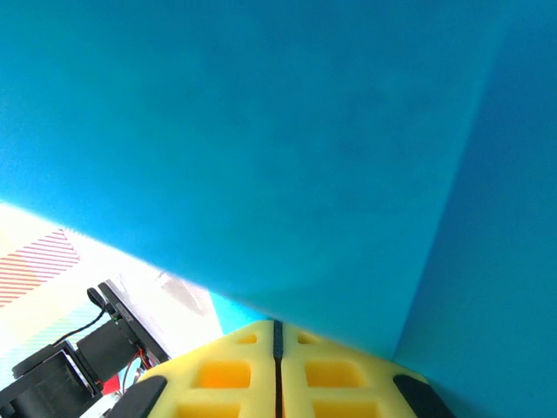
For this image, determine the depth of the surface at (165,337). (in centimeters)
It's about 35.2 cm away.
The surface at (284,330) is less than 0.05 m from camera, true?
No
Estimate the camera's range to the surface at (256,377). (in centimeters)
It's roughly 6.3 cm from the lens.
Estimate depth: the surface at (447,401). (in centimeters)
Somewhere near 6.5 cm.
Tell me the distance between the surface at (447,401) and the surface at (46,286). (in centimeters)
Estimated: 76.7 cm.
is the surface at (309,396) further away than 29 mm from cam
Yes
